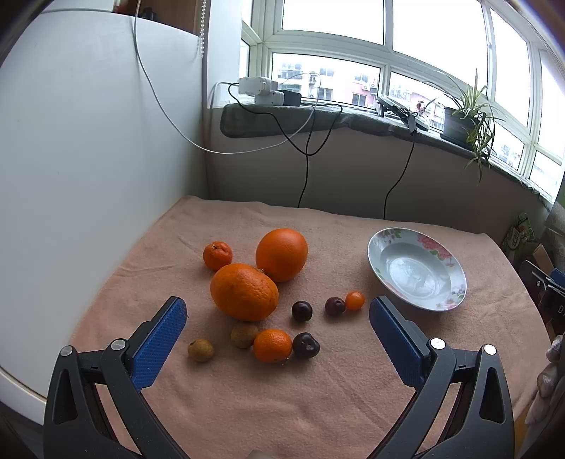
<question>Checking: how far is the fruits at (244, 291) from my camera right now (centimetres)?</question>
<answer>19.8 cm</answer>
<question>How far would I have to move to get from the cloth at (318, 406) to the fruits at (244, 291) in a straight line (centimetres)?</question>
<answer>13.5 cm</answer>
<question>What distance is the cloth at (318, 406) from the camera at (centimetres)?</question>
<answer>15.3 cm</answer>
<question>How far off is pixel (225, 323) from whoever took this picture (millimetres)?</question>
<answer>227 mm</answer>
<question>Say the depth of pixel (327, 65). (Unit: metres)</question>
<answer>0.955 m</answer>
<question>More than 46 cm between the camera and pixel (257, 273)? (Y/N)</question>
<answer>N</answer>
